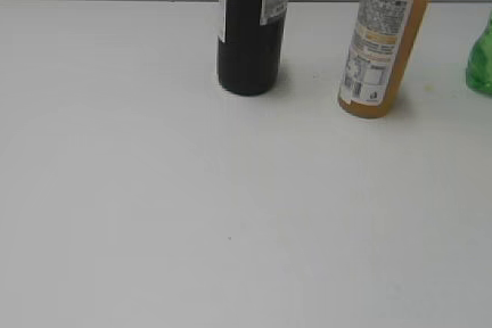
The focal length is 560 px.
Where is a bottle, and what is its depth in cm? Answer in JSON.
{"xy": [390, 15], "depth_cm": 44.9}
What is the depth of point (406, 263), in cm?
42.2
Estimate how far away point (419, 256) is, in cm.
42.6
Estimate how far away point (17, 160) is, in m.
0.49
